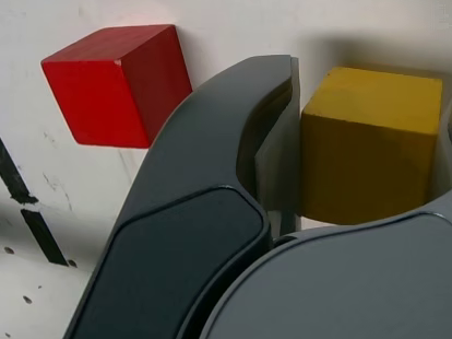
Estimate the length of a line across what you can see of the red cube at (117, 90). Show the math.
Actual size ≈ 5.5 cm
Edges: (60, 106), (186, 71)
Apparent size = sqrt((186 - 60)^2 + (106 - 71)^2) = 131 px
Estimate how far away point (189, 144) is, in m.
0.087
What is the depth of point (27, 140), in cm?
26.5
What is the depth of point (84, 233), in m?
0.301
